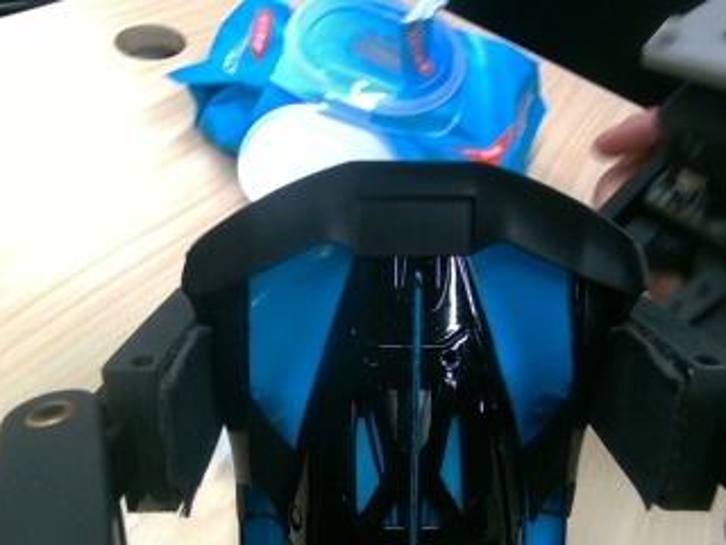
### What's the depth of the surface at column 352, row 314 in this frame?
about 7.8 centimeters

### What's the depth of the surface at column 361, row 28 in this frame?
about 28.4 centimeters

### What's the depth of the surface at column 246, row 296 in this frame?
about 7.8 centimeters

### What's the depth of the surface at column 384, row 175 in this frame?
about 6.9 centimeters

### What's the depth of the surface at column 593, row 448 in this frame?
about 22.6 centimeters

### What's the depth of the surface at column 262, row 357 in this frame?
about 8.1 centimeters

